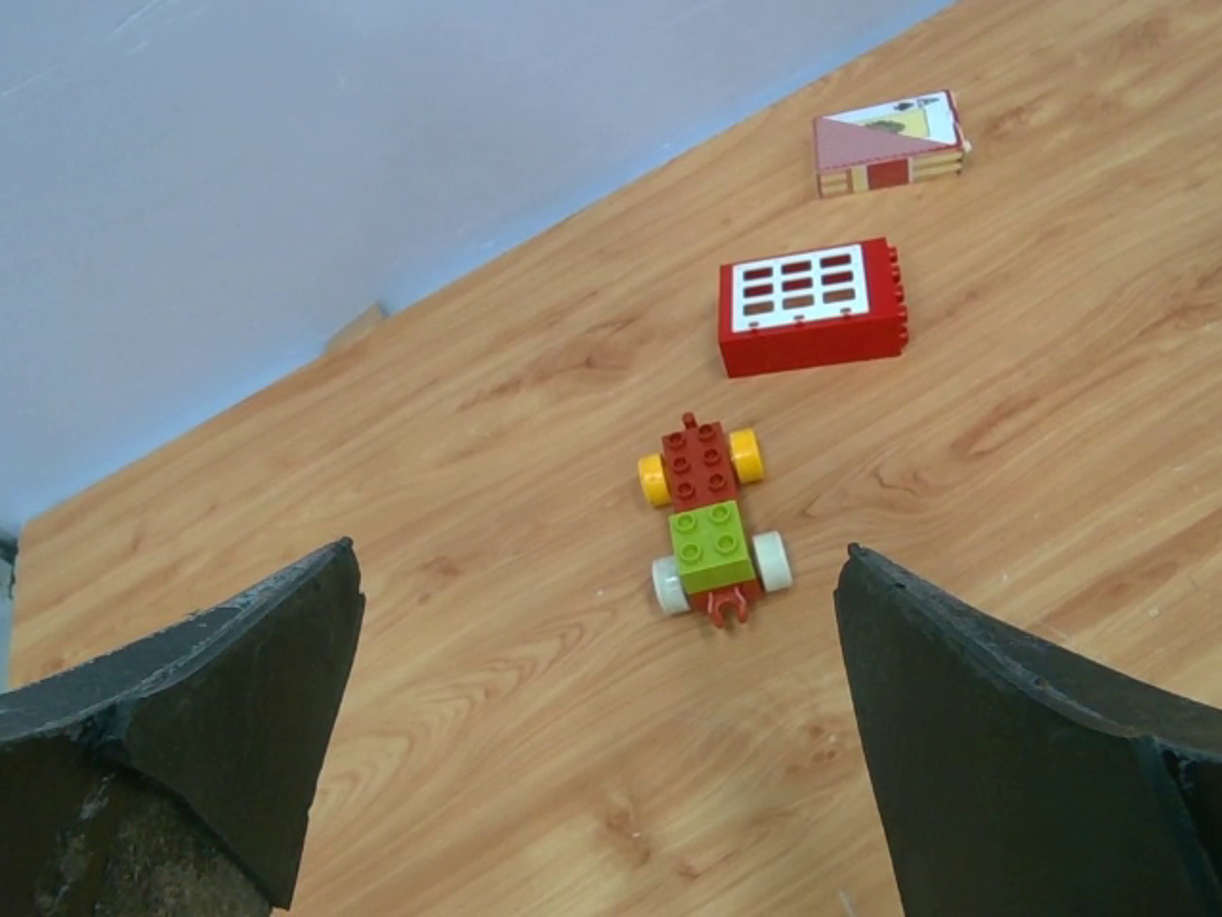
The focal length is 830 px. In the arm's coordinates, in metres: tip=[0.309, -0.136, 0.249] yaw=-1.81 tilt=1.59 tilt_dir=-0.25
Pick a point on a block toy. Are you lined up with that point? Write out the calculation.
Block toy: pixel (724, 568)
Where the gripper would land, going straight down: (794, 882)
Offset right in the picture: about -0.007 m
Offset up in the picture: about 0.117 m
Picture right, in the arm's axes = (cos(yaw), sin(yaw)) = (cos(-1.81), sin(-1.81)) = (-0.237, -0.972)
Picture up, in the arm's axes = (-sin(yaw), cos(yaw)) = (0.972, -0.237)
Move = offset right * picture right + offset up * picture up = -0.007 * (-0.237, -0.972) + 0.117 * (0.972, -0.237) = (0.115, -0.021) m
New position = tip + move = (0.309, -0.136) + (0.115, -0.021) = (0.424, -0.157) m
Length of the move = sqrt(0.115^2 + (-0.021)^2) = 0.117 m
Lined up (within 0.02 m)? 0.117 >= 0.02, so no
